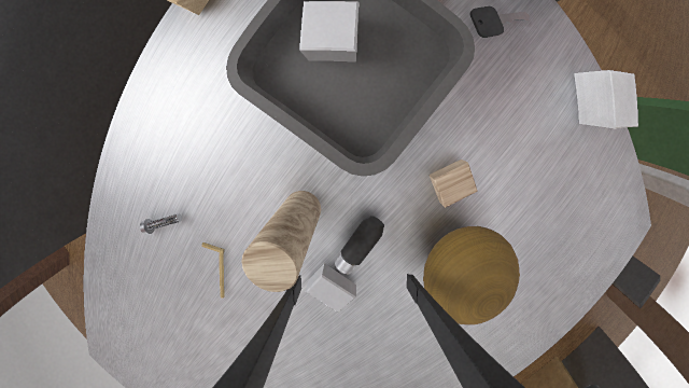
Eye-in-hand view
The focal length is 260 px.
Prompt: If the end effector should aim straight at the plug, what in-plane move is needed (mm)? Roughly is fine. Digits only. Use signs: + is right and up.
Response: [5, 14]

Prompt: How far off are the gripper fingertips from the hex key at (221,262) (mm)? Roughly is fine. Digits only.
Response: 134

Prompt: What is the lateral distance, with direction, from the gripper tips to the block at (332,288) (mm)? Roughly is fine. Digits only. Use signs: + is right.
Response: -16

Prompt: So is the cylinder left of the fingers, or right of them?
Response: left

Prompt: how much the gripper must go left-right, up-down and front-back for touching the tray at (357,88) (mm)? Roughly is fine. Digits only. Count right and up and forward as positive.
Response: [3, 124, 25]

